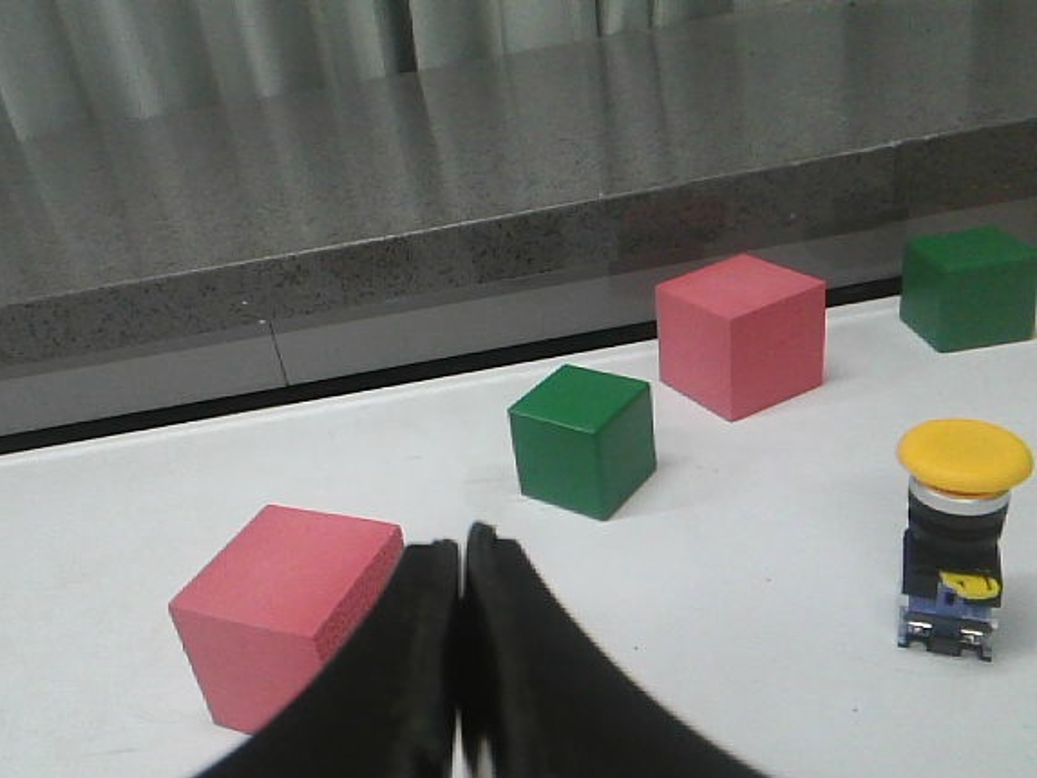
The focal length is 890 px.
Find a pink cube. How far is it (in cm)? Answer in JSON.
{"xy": [279, 601], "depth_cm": 29.6}
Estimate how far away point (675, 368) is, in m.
0.477
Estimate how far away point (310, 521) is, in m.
0.332
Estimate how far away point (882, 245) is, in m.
0.521
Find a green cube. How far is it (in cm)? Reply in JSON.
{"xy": [580, 426], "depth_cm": 37.9}
